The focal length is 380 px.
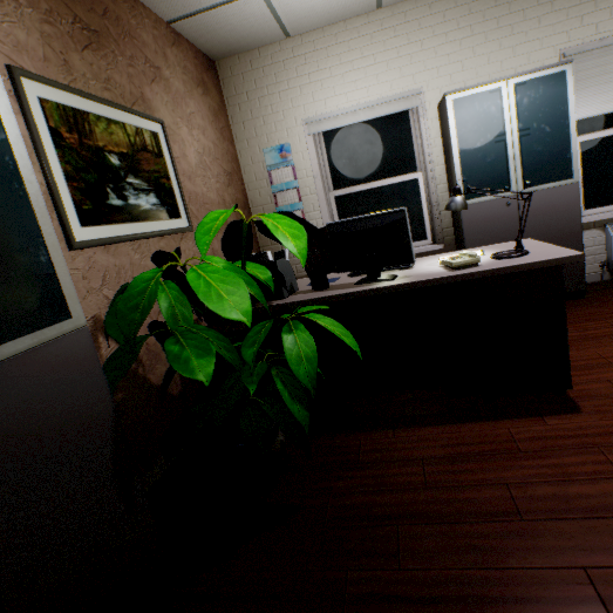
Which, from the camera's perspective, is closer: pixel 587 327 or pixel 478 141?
pixel 587 327

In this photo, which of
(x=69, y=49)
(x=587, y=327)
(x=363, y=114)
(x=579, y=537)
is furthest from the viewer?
(x=363, y=114)

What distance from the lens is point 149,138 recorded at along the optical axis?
110 inches

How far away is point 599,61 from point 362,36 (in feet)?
7.76

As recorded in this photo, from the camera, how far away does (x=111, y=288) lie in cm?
224

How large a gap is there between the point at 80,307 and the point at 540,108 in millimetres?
3989

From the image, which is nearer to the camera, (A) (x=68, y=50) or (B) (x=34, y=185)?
(B) (x=34, y=185)

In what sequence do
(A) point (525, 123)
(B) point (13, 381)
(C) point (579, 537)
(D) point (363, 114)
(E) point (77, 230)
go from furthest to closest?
1. (D) point (363, 114)
2. (A) point (525, 123)
3. (E) point (77, 230)
4. (C) point (579, 537)
5. (B) point (13, 381)

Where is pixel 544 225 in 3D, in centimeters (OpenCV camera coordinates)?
(233, -80, 357)

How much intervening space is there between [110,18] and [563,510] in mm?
3868

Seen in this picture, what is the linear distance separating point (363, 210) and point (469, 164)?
1.32m

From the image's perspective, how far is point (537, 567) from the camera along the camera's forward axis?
4.39 feet

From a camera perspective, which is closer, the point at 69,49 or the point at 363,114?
the point at 69,49

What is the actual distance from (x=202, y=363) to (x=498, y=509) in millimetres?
1397

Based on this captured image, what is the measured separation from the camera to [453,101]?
3441mm

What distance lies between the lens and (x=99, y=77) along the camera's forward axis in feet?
7.84

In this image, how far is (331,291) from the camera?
239 cm

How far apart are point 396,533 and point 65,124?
8.64 feet

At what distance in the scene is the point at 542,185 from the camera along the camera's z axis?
3.48 m

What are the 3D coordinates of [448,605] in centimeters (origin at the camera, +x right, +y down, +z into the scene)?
(48, 101, 129)

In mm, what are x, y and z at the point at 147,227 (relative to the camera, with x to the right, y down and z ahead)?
(-1102, -551, 2625)

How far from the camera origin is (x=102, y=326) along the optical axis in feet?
7.01

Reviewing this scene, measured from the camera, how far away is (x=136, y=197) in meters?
2.56
